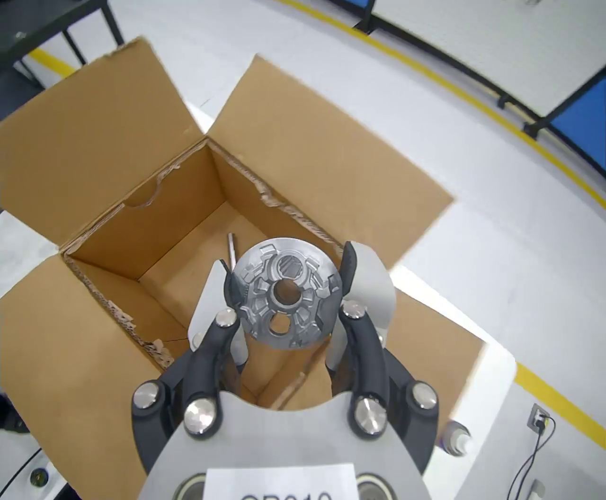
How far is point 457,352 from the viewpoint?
22.2 cm

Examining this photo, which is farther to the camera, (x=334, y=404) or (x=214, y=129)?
(x=214, y=129)

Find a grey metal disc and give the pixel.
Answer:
[284, 302]

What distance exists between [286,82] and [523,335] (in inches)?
60.57

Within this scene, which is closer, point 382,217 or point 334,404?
point 334,404

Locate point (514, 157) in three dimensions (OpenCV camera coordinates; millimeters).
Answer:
(1469, -674, 1423)

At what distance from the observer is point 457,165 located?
134.4 cm

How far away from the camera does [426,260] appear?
1.145 metres

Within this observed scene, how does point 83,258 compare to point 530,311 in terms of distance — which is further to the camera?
point 530,311

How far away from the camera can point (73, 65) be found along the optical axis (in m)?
1.235

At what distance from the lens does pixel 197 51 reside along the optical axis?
1.400 meters

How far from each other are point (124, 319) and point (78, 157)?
0.590ft

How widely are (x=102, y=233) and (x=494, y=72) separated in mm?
2334

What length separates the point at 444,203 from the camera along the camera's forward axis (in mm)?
251

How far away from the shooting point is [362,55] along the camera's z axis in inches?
60.92

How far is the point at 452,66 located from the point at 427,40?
27.9 centimetres

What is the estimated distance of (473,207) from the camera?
1270 millimetres

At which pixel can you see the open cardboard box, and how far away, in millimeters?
(190, 199), 367 millimeters

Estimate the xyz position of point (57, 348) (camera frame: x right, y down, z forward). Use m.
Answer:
(-0.237, 0.090, 0.215)
